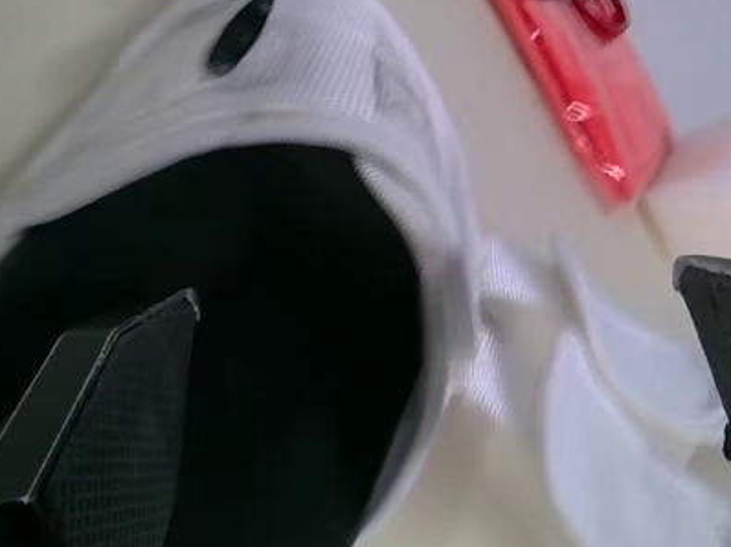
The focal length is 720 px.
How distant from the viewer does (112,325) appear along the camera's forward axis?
3.21 inches

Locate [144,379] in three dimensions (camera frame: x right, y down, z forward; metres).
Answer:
(-0.026, 0.012, 0.085)

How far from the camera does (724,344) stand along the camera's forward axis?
0.091 m

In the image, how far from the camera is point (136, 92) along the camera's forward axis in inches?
5.44

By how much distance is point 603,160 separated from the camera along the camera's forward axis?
16.47 inches

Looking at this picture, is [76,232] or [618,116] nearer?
[76,232]

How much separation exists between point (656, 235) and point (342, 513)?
38.4 centimetres

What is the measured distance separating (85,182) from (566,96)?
0.338 m

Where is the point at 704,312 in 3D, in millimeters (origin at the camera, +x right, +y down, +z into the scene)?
(45, 5, 97)

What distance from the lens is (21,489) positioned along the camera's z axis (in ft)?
0.200

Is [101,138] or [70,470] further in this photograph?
[101,138]

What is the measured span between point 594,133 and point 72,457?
0.392 m

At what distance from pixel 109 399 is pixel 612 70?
0.442m

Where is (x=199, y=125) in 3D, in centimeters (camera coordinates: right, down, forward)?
(-2.7, -2.4, 11.6)

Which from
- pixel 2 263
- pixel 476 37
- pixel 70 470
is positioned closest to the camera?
pixel 70 470

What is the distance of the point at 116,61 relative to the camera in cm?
16.0

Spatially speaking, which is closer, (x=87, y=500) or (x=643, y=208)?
(x=87, y=500)

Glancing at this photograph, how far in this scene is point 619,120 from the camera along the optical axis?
0.431 meters

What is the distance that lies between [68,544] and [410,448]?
8.5 centimetres

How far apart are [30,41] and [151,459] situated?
10.0 cm

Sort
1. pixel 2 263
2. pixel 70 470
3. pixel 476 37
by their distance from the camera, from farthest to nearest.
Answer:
pixel 476 37, pixel 2 263, pixel 70 470

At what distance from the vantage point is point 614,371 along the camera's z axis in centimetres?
24.1

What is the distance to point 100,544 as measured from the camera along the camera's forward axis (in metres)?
0.071
